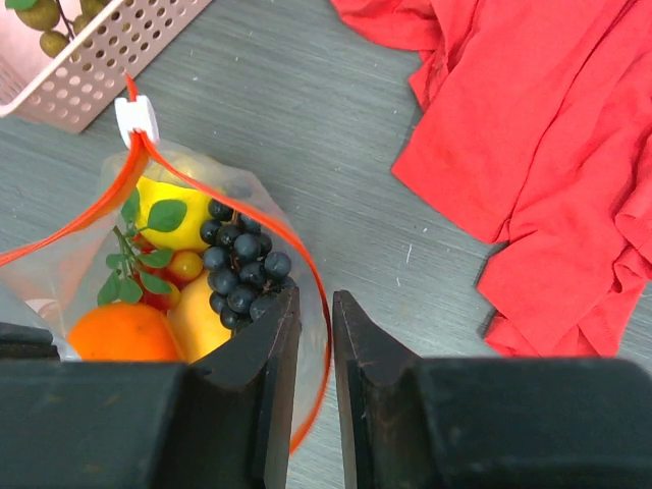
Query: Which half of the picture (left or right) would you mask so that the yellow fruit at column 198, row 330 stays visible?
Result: Right
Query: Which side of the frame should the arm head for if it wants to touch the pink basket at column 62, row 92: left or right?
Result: Left
